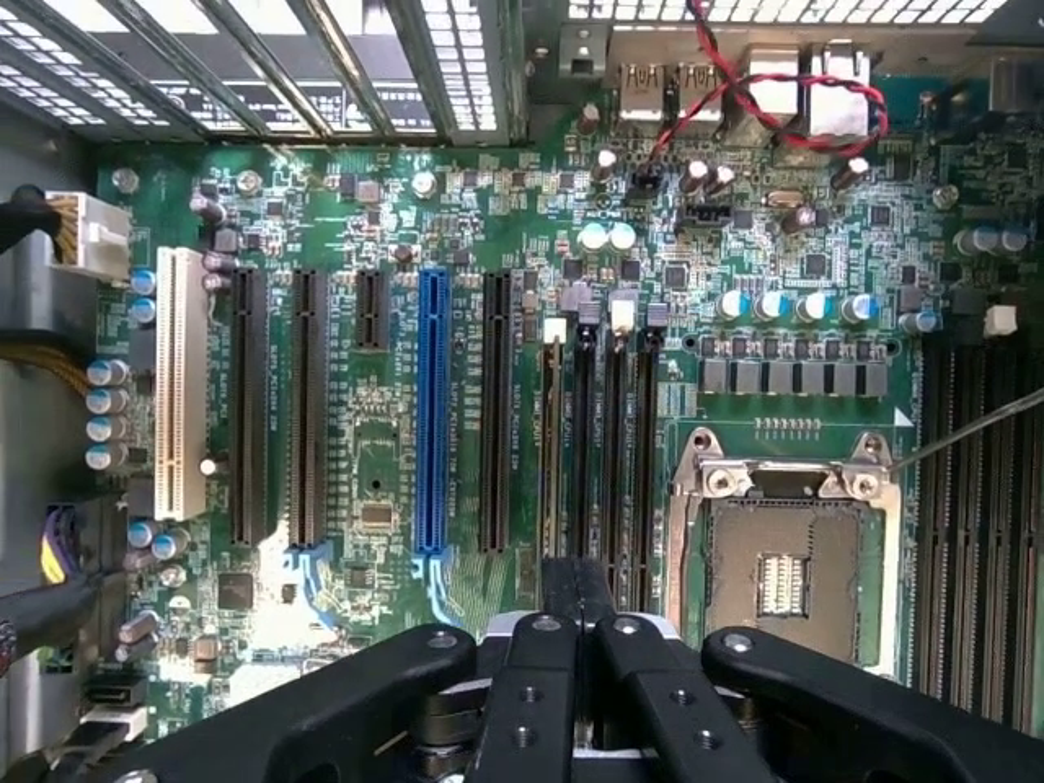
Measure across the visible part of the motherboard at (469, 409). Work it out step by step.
True size ≈ 30.0 cm
Endpoints: (127, 428), (1029, 379)
Size in the image = sqrt((1029 - 127)^2 + (428 - 379)^2) = 903 px
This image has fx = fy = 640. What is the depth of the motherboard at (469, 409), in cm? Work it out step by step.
Distance from the camera = focal length * true size / size in the image = 640 * 30.0 / 903 = 21.3 cm
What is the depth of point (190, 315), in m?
0.204
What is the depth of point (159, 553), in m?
0.209
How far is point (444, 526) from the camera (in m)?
0.211
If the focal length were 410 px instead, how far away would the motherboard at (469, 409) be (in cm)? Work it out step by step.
Distance from the camera = focal length * true size / size in the image = 410 * 30.0 / 903 = 13.6 cm
